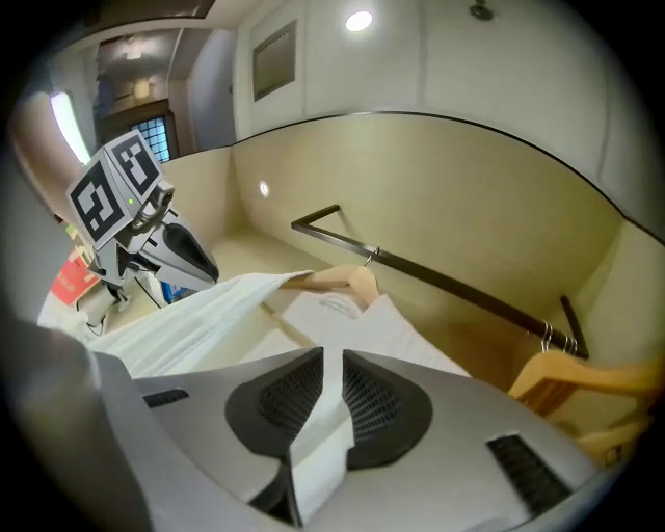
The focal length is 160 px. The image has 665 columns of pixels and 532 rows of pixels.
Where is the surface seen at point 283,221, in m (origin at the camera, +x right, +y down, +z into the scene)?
(-0.274, -0.247, 0.797)

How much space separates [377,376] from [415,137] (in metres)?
0.45

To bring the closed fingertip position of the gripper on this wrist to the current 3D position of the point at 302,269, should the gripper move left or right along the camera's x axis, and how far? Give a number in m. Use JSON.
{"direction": "left", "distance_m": 0.133}

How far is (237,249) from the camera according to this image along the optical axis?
81.8 centimetres

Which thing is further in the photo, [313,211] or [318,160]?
[313,211]

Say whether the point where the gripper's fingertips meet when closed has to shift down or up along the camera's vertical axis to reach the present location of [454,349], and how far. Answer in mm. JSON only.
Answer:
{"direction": "down", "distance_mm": 195}

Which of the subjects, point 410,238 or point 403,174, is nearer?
point 403,174

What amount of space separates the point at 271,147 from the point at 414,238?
0.69 m

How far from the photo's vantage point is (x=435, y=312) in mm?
473

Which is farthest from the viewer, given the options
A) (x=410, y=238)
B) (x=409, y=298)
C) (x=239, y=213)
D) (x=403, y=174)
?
(x=239, y=213)

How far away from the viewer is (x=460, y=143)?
0.23m

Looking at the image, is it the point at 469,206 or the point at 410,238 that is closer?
the point at 469,206

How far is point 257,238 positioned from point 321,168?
625 millimetres

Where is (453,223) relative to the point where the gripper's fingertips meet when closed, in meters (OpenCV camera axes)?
(0.309, -0.165, 0.229)

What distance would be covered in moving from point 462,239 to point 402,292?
27.5 centimetres

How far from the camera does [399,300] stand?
1.751ft

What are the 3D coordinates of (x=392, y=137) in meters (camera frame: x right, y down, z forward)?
(0.144, -0.327, 0.313)

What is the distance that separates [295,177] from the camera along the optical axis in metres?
0.58

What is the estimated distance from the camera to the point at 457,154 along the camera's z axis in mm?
248

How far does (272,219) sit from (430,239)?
31.44 inches

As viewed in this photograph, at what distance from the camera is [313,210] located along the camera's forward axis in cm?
62.2

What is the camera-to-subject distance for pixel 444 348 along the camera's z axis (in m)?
0.39

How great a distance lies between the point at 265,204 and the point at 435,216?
2.759ft

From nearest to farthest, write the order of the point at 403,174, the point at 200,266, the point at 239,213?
1. the point at 200,266
2. the point at 403,174
3. the point at 239,213

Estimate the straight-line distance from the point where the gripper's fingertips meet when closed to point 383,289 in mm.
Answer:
526

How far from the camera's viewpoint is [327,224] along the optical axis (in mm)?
611

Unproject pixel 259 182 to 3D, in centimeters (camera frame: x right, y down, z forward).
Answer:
(-41.4, -47.2, 75.3)
